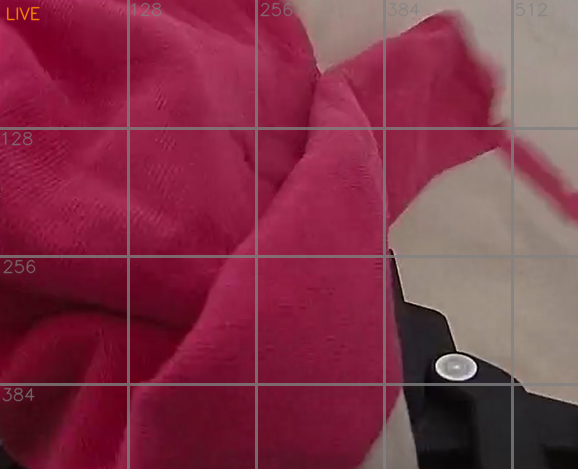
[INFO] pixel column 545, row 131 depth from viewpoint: 30.4 centimeters
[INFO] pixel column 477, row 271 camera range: 20.8 centimeters
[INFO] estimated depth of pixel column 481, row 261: 21.1 centimeters
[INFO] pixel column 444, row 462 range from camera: 7.2 centimeters
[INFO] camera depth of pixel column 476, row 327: 19.8 centimeters
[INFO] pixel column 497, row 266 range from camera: 21.6 centimeters
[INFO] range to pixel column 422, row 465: 7.2 centimeters
